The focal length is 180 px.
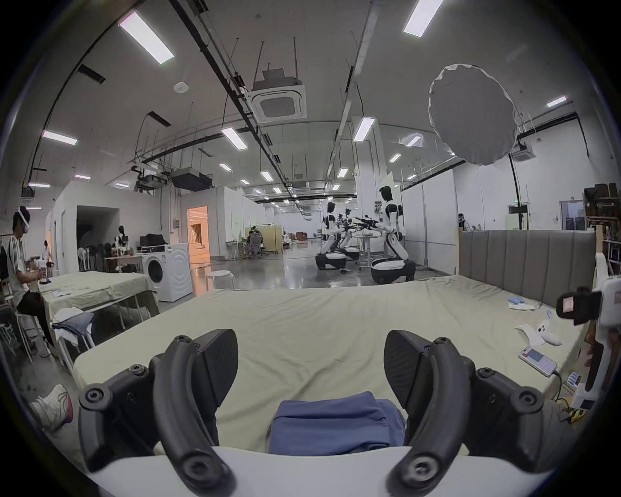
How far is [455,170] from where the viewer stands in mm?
6493

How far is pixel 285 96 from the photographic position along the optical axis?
8.121 ft

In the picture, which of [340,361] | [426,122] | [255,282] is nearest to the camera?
[340,361]

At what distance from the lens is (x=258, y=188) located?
8378 mm

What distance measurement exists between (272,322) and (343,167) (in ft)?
25.377

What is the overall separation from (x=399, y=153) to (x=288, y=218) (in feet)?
20.600

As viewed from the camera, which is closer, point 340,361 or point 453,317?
point 340,361

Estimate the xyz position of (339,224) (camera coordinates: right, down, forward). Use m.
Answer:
(0.686, -0.580, 4.278)

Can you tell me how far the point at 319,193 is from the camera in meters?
8.645

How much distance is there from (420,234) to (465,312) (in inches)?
136.91

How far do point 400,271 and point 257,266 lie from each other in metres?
4.366

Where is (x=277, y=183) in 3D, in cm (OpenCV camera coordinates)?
(-164.1, -321.5, 849.6)

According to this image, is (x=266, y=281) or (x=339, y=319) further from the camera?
(x=266, y=281)

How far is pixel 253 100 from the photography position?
96.92 inches

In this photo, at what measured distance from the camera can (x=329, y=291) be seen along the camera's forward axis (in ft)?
3.770

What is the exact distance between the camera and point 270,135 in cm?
676.4

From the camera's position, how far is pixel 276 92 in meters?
2.344

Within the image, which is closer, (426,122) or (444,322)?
(444,322)

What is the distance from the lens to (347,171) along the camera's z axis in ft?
24.661

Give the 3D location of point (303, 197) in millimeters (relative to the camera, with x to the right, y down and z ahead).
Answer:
(-312, -2345, 8167)

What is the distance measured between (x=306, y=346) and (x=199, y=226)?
8465 mm

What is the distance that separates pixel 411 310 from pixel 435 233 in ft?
9.759

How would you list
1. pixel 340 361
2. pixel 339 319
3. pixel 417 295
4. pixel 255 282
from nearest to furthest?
pixel 340 361
pixel 339 319
pixel 417 295
pixel 255 282
